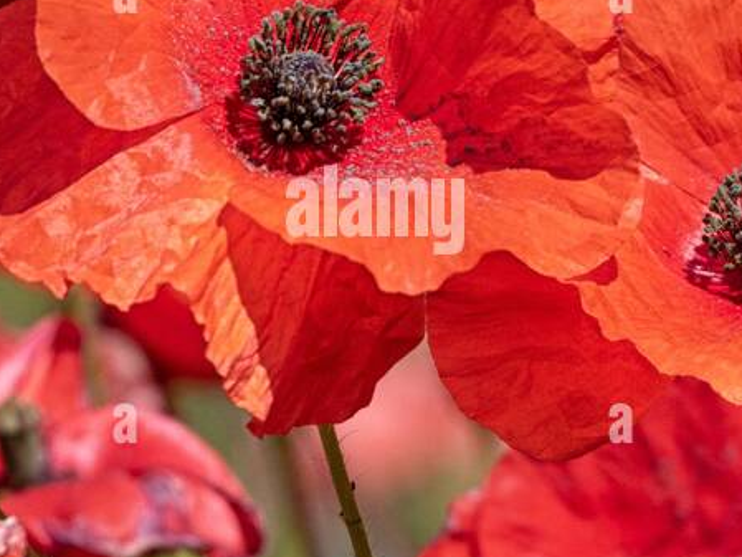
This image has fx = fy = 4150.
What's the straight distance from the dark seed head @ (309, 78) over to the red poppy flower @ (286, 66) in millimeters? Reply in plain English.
It comes to 3 millimetres.
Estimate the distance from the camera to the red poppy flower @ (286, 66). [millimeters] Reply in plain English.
It's about 449 millimetres away.
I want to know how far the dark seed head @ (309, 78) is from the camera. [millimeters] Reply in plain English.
I'd say 449 millimetres.
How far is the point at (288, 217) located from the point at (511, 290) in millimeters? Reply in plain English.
Just about 24 millimetres.
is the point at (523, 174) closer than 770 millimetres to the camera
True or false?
True.
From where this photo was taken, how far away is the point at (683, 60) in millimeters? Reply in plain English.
451 millimetres.
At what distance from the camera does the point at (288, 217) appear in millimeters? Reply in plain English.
Approximately 427 millimetres.
